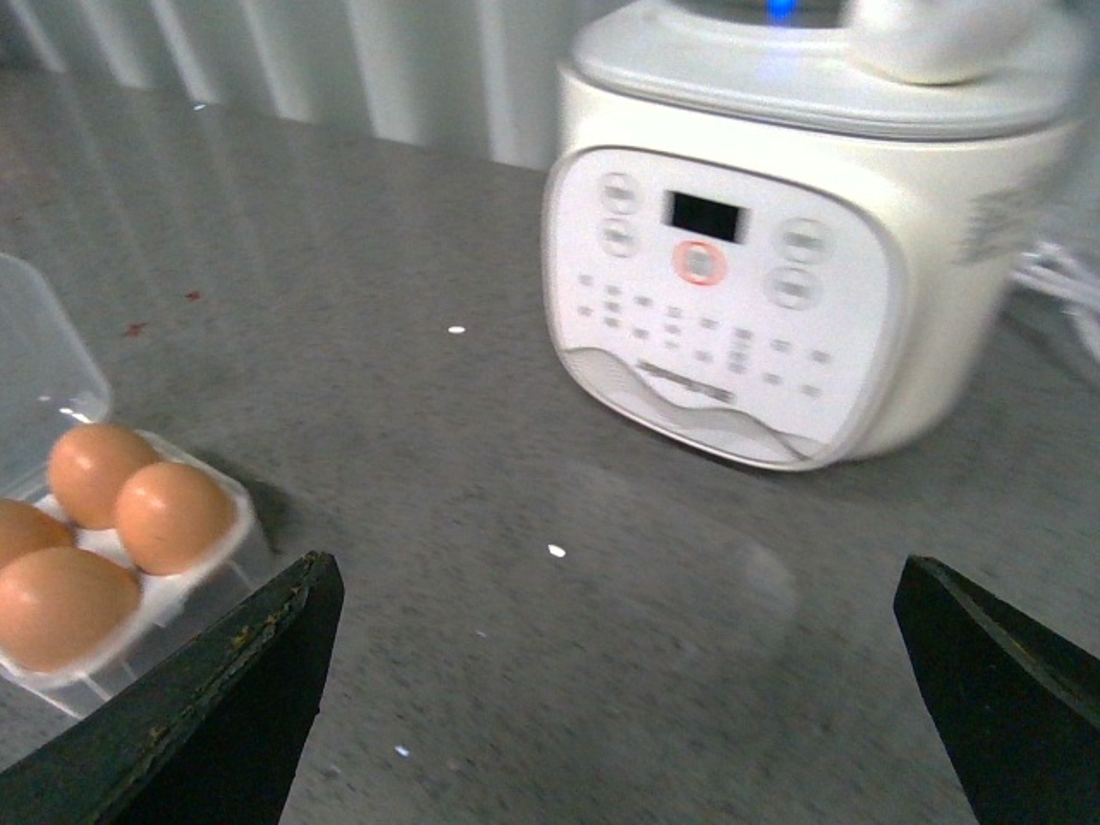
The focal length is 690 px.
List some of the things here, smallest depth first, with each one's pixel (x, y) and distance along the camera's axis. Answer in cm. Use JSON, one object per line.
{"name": "brown egg", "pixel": [57, 605], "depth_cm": 23.8}
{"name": "brown egg", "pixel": [169, 516], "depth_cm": 26.6}
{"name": "brown egg", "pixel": [24, 528], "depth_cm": 26.8}
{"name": "brown egg", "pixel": [88, 466], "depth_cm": 28.5}

